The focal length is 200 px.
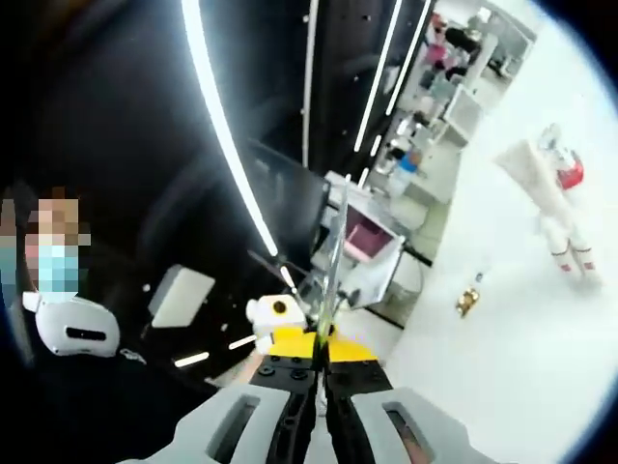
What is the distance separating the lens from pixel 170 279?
2.05m

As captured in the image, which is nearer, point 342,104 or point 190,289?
point 190,289

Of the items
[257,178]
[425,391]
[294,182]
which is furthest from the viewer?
[257,178]

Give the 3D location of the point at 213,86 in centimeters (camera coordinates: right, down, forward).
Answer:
(-83.0, -120.7, 107.9)

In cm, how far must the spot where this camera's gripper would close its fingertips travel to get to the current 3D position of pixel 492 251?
41.3

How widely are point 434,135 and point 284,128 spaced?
227.0 cm

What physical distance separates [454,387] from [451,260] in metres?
0.38

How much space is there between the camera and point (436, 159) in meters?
2.12

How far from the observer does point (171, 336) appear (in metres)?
2.49

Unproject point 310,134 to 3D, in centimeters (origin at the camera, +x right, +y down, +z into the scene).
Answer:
(-19.5, -200.1, 345.0)

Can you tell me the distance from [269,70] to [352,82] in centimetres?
207.9

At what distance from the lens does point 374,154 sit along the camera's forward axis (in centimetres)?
446.4

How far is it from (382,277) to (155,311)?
8.840ft

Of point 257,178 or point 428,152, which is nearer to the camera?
point 257,178

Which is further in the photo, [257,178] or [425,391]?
[257,178]

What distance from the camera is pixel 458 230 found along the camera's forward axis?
21.93 inches

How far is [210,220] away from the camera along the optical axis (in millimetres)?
2616

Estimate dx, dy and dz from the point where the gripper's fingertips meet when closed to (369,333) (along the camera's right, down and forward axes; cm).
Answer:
(43.7, 78.6, 160.4)

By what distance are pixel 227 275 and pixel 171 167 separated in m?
2.44

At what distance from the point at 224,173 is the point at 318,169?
2618 millimetres

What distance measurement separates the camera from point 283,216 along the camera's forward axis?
0.95 meters

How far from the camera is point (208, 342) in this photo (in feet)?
11.63

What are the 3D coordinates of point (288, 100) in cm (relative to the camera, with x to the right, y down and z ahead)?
(-49.3, -214.2, 252.1)

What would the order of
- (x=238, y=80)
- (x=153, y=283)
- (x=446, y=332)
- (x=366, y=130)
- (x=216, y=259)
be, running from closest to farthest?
(x=446, y=332)
(x=238, y=80)
(x=153, y=283)
(x=216, y=259)
(x=366, y=130)

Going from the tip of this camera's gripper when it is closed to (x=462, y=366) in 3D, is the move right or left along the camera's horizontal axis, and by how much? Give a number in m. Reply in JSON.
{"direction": "right", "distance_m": 0.227}

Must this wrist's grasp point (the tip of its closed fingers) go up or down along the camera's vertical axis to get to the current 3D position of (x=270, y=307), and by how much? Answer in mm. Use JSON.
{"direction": "down", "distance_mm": 41}

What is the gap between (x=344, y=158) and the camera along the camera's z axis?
16.073ft
